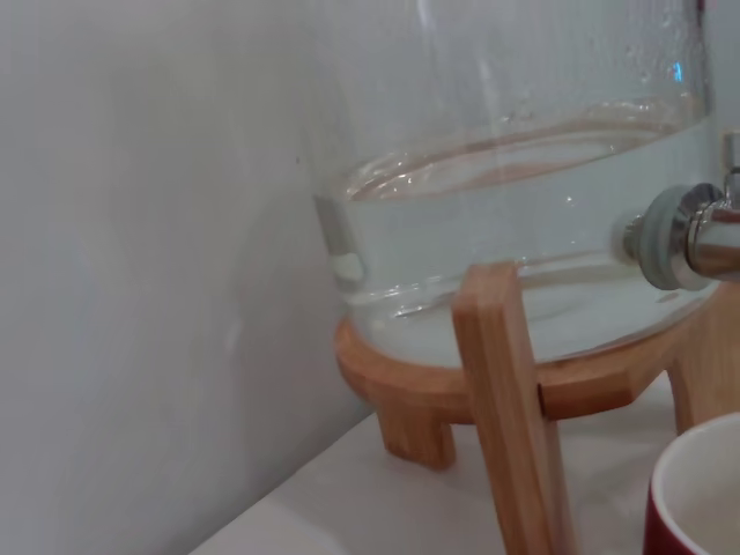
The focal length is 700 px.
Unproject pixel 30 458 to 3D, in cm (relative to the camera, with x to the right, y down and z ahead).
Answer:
(-14.3, 7.7, 30.6)

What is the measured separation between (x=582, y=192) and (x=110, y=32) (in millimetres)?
222

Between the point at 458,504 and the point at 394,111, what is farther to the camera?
the point at 458,504

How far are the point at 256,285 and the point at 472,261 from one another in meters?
0.185

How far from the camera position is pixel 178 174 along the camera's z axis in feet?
1.139

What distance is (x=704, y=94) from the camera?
22.6cm

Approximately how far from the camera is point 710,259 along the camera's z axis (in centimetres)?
21.1

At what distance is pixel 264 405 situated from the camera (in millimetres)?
396

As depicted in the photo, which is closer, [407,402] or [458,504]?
[407,402]

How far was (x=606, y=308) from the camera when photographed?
230 millimetres

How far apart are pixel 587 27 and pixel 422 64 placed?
0.168 ft

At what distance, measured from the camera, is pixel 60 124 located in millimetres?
304

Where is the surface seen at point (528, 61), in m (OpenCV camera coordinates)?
(0.050, -0.065, 0.212)

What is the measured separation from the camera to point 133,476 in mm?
342

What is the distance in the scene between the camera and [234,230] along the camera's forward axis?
373mm

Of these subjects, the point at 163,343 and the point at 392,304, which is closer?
the point at 392,304

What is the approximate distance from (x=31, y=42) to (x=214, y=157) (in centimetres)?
9.8

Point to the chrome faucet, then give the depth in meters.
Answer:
(694,237), 0.213 meters
